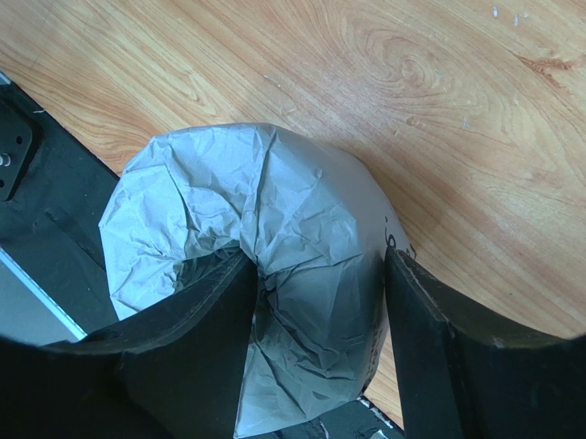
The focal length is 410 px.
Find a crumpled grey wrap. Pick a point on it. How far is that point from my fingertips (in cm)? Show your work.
Where the fingertips would meet: pixel (318, 257), depth ~ 14.9 cm
Crumpled grey wrap: pixel (234, 194), depth ~ 12.8 cm
Ahead = object depth - fingertip depth = 12.8 - 14.9 = -2.1 cm
Right of the fingertips ~ -2.6 cm
Down from the fingertips ~ -2.2 cm
Distance = sqrt(ahead**2 + right**2 + down**2) = sqrt((-2.1)**2 + (-2.6)**2 + (-2.2)**2) = 4.0 cm
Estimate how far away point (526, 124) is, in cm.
19.9
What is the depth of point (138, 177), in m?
0.138
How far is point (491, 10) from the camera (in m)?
0.197
